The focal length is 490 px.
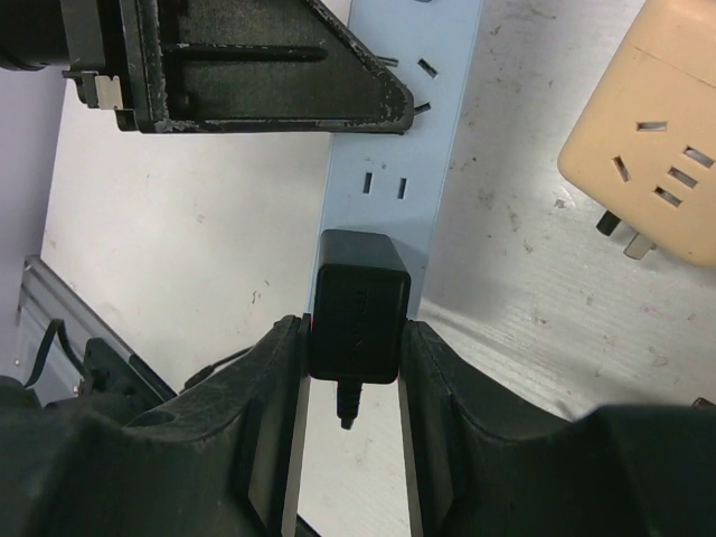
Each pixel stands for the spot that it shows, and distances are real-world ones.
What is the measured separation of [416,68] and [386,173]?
0.037m

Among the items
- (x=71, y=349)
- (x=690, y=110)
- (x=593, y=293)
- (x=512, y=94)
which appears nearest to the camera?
(x=690, y=110)

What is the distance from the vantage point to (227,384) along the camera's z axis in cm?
9.1

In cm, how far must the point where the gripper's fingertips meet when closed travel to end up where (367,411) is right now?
13.1

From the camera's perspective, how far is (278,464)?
0.337ft

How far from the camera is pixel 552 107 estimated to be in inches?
8.03

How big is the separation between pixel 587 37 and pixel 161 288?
13.51 inches

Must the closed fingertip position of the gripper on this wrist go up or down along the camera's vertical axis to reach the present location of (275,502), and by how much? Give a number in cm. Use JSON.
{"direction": "down", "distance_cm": 3.1}

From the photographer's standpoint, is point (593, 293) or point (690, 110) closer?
point (690, 110)

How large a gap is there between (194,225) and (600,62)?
287 mm

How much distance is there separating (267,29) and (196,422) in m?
0.124

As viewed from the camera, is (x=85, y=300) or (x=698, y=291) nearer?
(x=698, y=291)

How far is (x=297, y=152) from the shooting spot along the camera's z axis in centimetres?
30.0

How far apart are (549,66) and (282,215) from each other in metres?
0.174

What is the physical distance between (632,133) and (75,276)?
1.723 feet

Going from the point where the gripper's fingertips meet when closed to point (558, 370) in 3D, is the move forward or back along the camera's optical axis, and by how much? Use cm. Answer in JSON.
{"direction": "forward", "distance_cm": 5.3}

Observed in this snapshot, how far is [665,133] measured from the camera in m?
0.124

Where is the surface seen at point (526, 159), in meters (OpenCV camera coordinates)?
(0.074, -0.048, 0.211)

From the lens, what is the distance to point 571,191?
19.9 cm

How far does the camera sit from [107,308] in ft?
1.504

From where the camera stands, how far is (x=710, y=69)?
4.41 inches

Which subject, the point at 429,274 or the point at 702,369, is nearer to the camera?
the point at 702,369

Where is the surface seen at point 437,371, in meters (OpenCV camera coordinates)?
(0.016, 0.021, 0.098)

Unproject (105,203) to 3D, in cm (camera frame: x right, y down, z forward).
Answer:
(-23.8, -6.2, 45.9)

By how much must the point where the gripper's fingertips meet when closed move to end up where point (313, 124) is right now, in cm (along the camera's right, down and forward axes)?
(-1.3, -6.5, 1.0)

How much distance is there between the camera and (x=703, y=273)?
0.560 ft

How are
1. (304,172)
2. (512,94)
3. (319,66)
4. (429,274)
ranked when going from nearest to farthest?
(319,66) < (512,94) < (429,274) < (304,172)
